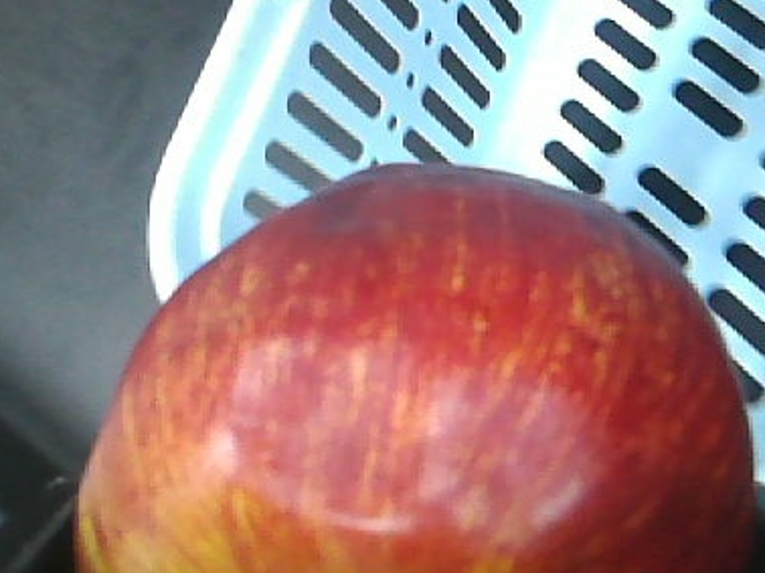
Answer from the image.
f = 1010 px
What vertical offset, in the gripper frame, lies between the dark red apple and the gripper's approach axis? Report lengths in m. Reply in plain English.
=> The vertical component of the dark red apple's offset from the gripper axis, in the wrist image, is 0.028 m up.
